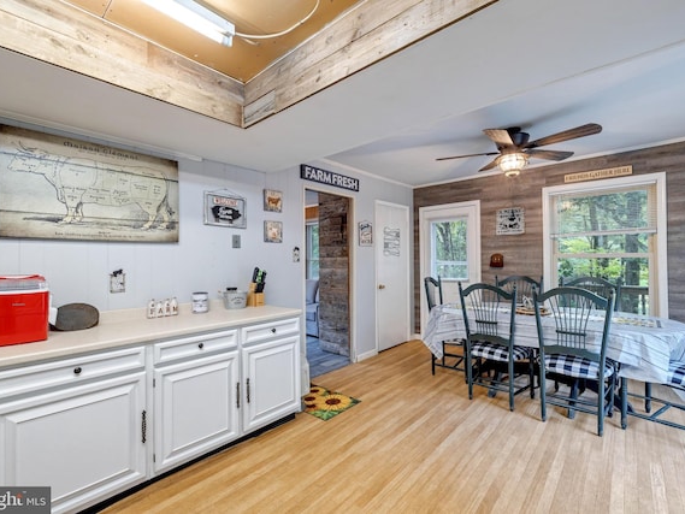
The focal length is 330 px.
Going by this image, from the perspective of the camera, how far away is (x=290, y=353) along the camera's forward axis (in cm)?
258

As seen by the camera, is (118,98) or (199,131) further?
(199,131)

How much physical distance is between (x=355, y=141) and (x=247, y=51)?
903 mm

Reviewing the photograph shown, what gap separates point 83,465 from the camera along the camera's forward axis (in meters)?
1.66

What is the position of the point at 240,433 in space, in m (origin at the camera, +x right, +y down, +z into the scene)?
(-0.70, 1.21, 2.26)

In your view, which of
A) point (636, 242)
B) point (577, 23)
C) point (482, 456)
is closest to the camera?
point (577, 23)

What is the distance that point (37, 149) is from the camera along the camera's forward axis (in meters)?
2.01

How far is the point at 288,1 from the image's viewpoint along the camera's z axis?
1.49 metres

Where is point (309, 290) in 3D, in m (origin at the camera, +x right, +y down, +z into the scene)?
(-0.58, 0.61, 5.94)

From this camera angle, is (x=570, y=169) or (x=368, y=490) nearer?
(x=368, y=490)

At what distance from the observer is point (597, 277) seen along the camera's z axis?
3410mm

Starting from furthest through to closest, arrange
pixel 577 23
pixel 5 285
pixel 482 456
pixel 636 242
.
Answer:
pixel 636 242 > pixel 482 456 > pixel 5 285 > pixel 577 23

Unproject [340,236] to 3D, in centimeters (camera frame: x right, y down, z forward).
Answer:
(-3, -27, 431)

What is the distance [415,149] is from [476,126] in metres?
0.72

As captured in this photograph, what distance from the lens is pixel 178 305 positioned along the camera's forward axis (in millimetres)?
2554

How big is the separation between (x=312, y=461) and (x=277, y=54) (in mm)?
2483

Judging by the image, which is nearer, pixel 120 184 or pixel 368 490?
pixel 368 490

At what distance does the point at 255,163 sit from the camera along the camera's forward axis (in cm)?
289

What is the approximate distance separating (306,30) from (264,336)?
1.93 metres

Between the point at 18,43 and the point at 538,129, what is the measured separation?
3.48m

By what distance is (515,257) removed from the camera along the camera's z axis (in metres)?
4.15

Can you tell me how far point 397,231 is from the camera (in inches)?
191

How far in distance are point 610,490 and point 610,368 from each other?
0.93 meters
